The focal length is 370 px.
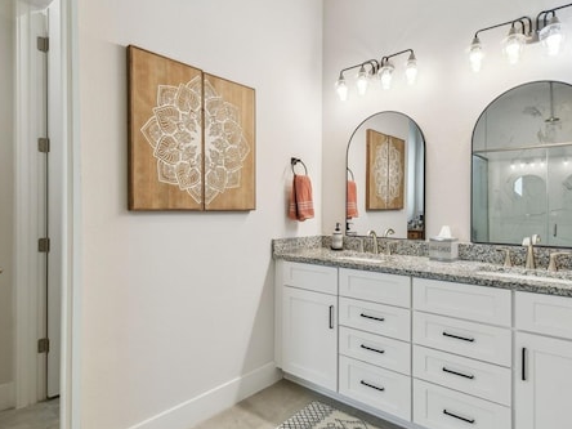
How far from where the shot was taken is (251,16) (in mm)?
2416

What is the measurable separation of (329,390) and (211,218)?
1315 mm

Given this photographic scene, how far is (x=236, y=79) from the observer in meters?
2.33

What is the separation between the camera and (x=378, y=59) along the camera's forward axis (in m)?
2.71

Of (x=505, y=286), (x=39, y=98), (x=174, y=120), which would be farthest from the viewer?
(x=39, y=98)

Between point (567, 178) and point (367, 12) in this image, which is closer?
point (567, 178)

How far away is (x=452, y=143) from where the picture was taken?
2369mm

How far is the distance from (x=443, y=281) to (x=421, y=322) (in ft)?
0.83

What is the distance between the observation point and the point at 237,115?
2.30 m

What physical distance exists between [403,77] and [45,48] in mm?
2400

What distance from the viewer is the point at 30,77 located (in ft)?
7.62

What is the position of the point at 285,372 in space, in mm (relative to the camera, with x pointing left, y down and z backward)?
(0, 1128, -2694)

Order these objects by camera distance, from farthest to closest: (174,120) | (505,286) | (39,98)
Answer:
(39,98), (174,120), (505,286)

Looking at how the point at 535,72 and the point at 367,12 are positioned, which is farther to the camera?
the point at 367,12

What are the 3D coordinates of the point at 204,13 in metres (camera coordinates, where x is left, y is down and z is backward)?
(0.48, -1.18, -2.13)

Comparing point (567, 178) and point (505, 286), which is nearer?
point (505, 286)

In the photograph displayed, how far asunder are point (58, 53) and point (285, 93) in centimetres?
152

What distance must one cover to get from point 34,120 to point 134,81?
103 centimetres

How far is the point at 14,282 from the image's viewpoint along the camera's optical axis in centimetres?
233

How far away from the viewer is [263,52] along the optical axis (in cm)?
251

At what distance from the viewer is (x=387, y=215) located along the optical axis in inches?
106

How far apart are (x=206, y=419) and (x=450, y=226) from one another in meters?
1.90

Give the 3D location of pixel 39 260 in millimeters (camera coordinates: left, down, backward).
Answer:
(1559, 290, -2395)
